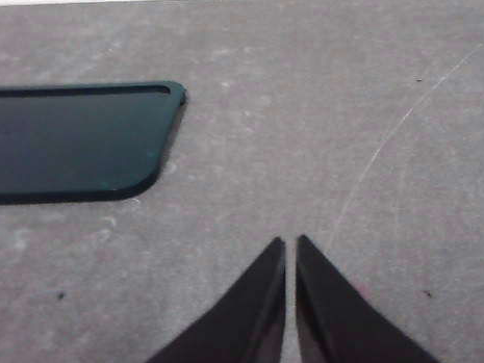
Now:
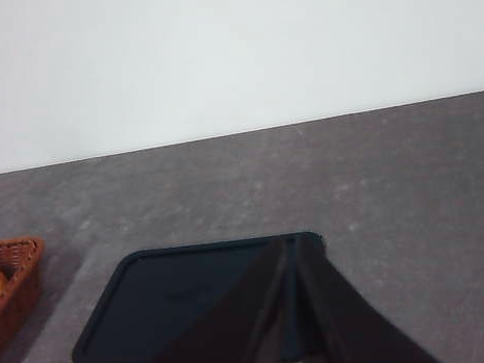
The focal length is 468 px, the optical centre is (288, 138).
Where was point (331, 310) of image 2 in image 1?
on the gripper
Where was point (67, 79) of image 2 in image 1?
out of view
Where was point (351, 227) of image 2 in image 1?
[224, 83]
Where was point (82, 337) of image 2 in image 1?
out of view
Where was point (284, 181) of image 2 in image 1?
[151, 42]
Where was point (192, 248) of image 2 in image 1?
[6, 89]
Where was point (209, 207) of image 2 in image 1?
[45, 58]
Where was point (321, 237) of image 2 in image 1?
[185, 90]
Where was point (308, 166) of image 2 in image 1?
[184, 33]
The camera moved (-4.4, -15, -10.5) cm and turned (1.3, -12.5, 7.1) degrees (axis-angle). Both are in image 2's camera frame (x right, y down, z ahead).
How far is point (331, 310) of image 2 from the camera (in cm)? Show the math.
Same point in image 1: it moves with the camera, so can't triangulate
Depth ~ 8.4 cm
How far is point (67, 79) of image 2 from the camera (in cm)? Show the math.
Same point in image 1: out of view, so can't triangulate
Depth ~ 84.3 cm
